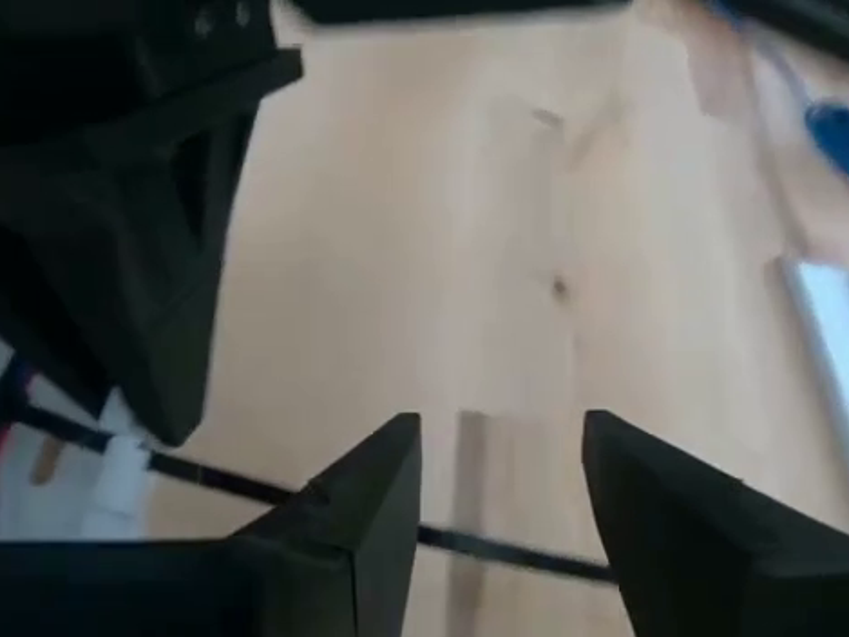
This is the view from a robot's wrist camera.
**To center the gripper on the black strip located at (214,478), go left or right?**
left

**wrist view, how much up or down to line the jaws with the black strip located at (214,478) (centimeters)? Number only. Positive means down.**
+3.7

